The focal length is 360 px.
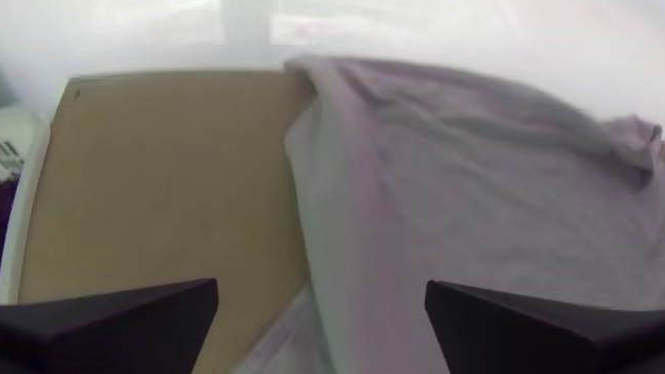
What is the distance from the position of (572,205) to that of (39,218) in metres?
0.560

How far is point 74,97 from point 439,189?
0.402m

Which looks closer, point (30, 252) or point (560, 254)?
point (30, 252)

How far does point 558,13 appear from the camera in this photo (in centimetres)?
46.9

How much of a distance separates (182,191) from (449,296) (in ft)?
0.842

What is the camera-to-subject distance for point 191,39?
1.799 ft

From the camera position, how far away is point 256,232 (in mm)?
285

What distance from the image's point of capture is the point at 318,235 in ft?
0.953

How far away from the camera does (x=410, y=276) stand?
28.6 cm

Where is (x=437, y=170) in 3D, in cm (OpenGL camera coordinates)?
(10.0, 1.6, -33.1)

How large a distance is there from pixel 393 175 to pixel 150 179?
0.219 m

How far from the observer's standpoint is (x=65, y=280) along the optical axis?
0.791ft

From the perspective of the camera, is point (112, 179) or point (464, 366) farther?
point (112, 179)

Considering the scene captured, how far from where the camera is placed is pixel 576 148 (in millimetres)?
375

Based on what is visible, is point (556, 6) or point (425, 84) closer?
point (425, 84)

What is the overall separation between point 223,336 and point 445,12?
542 mm

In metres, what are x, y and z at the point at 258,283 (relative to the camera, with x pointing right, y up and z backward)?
(-0.058, -0.075, -0.268)

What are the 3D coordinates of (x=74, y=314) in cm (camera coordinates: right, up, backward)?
(-4.8, -2.3, -5.0)

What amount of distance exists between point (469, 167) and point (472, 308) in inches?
11.04

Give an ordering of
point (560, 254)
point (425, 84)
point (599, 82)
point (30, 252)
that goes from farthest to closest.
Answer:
point (599, 82), point (425, 84), point (560, 254), point (30, 252)

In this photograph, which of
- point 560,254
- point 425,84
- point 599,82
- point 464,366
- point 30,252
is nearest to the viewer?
point 464,366

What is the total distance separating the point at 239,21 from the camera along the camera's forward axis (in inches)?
20.61

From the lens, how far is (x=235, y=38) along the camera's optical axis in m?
0.556
